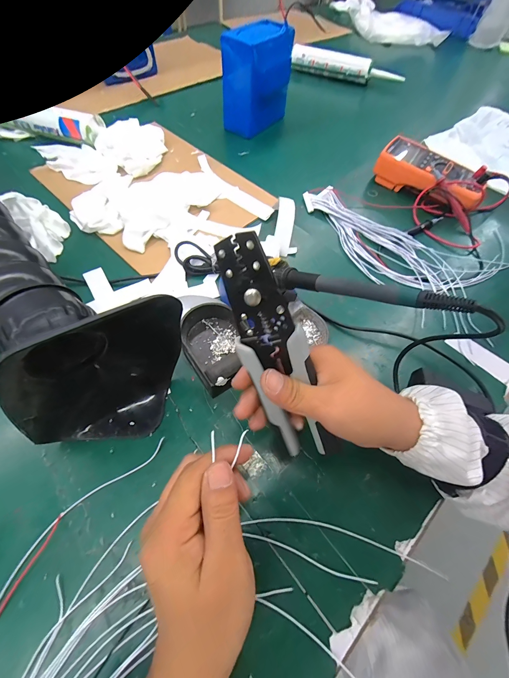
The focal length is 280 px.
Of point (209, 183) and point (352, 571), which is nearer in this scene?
point (352, 571)

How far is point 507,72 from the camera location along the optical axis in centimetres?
87.2

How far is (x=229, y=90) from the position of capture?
53.3 centimetres

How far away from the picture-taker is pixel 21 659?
0.677ft

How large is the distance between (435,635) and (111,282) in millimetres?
592

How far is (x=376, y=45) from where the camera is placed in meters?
0.88

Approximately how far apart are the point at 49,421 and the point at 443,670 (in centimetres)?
48.1

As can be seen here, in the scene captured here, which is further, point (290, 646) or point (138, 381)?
point (138, 381)

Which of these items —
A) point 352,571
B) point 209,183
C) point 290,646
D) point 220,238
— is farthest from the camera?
point 209,183

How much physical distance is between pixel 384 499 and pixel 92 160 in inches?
26.35

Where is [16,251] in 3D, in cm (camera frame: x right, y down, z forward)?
(-23.3, -8.5, 27.4)

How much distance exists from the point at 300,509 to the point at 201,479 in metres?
0.14

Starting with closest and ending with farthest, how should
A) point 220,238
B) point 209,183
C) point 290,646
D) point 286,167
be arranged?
point 290,646
point 220,238
point 209,183
point 286,167

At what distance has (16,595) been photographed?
0.22 m

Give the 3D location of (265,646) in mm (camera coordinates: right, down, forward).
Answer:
(8, 234, 212)

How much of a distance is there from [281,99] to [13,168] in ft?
1.77

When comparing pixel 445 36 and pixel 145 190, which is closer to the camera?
pixel 145 190

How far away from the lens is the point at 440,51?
852mm

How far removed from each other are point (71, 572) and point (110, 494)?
0.195 ft

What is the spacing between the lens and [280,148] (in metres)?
0.60

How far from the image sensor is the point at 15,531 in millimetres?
244

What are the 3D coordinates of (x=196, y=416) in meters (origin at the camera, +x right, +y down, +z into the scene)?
(-0.063, 0.084, 0.299)

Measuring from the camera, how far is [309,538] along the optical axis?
0.25m
